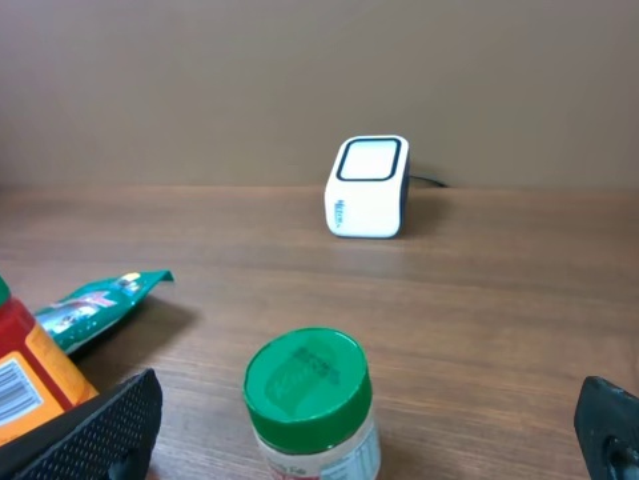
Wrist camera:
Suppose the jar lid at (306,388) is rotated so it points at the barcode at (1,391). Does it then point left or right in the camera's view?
left
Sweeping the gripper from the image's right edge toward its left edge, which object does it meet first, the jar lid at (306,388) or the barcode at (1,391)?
the jar lid
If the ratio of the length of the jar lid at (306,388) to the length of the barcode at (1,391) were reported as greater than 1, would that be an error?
no
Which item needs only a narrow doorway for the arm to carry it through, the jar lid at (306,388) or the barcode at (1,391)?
the barcode
